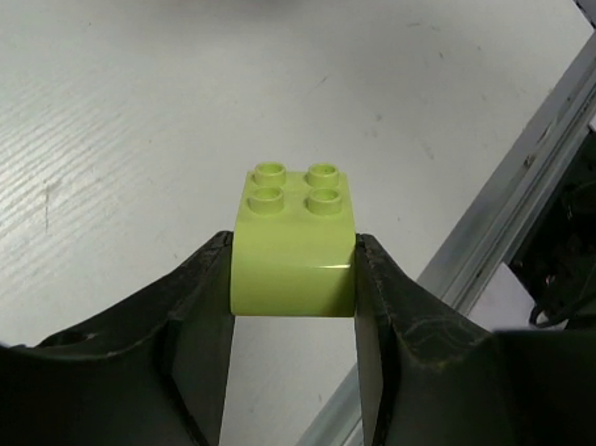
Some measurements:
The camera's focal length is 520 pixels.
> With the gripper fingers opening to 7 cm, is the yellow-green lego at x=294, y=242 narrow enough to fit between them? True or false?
true
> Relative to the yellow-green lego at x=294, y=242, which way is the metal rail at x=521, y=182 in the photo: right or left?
right
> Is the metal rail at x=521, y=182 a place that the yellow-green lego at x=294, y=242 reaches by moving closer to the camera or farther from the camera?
farther
